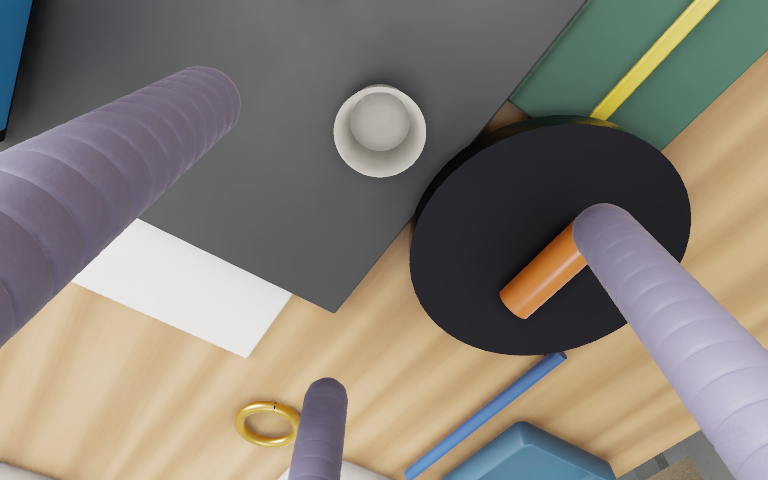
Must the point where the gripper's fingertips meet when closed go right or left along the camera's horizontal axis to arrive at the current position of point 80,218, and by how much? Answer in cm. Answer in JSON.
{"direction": "left", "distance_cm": 3.6}

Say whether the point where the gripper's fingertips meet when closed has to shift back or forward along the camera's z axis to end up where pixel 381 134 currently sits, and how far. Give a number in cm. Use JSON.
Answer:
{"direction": "forward", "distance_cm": 10.5}

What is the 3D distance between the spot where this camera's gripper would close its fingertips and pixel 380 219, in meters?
0.146

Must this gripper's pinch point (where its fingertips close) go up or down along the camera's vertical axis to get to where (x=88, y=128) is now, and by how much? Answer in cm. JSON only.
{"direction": "up", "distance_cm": 2.0}

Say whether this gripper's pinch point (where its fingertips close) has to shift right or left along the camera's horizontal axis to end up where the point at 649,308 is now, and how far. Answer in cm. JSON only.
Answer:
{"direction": "right", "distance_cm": 5.7}

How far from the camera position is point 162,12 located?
221 mm

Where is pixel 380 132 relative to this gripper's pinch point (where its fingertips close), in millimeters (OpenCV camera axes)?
(-1, -65, 105)

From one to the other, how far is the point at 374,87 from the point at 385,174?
1.82 inches

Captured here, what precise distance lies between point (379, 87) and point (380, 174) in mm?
46

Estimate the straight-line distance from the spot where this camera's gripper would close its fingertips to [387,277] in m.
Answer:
0.192

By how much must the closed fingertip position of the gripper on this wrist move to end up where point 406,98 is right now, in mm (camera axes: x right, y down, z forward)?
(12, -74, 73)

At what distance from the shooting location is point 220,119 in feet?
0.315

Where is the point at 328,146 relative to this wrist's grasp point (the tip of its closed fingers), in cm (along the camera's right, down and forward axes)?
(-3.2, -6.0, 11.8)

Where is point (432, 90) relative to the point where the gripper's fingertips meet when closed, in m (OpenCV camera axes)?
(0.028, -0.088, 0.101)

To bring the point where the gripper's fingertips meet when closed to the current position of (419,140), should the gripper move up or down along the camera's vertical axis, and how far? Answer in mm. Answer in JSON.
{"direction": "up", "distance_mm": 56}

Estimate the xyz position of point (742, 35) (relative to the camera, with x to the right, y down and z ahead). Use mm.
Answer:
(192, -110, 232)

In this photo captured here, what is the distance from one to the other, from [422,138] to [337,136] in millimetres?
44

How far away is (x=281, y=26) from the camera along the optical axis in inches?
8.85

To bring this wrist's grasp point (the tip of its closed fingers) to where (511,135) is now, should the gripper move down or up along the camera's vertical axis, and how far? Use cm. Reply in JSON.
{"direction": "up", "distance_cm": 6.2}

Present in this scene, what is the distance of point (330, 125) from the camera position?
0.253m
